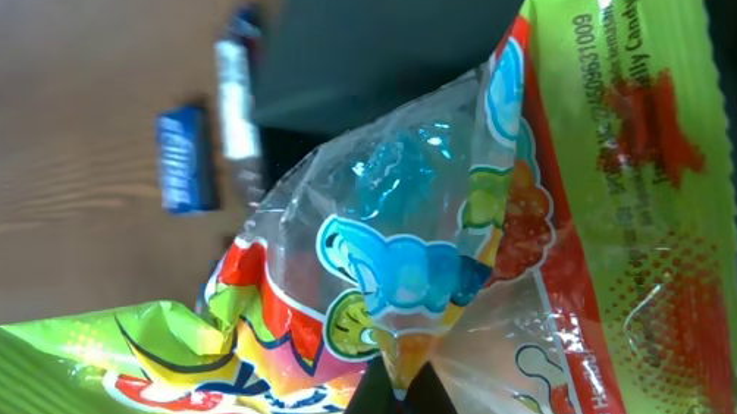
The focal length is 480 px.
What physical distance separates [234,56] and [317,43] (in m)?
0.105

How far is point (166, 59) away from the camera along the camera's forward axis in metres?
0.386

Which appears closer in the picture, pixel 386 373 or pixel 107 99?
pixel 386 373

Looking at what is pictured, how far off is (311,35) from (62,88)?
36.7 cm

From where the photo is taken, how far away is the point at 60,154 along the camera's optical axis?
48.4 cm

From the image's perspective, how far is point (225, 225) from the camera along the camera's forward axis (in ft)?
1.174

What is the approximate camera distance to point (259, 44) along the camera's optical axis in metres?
0.317

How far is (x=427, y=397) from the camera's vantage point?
0.072 metres

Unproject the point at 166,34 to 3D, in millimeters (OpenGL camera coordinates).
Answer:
(-159, 136, -385)

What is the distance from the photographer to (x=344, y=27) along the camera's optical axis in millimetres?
218

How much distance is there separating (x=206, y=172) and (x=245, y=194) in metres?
0.061

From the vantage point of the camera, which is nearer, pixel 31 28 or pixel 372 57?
pixel 372 57

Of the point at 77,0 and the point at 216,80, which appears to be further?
the point at 77,0

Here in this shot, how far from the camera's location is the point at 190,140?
0.345 m

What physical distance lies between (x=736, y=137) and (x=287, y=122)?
18.9cm

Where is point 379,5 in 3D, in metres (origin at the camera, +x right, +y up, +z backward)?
(0.005, 0.089, -0.212)

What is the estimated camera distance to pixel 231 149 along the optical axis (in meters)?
0.311

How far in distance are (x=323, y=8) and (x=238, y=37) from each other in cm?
9.6

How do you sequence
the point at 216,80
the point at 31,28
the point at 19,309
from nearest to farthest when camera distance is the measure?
the point at 216,80
the point at 31,28
the point at 19,309

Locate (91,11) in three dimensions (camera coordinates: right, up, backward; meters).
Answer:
(-0.247, 0.176, -0.440)

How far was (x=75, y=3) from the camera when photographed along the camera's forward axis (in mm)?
454

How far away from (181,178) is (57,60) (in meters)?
0.244

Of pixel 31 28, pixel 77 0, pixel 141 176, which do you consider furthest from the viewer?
pixel 31 28
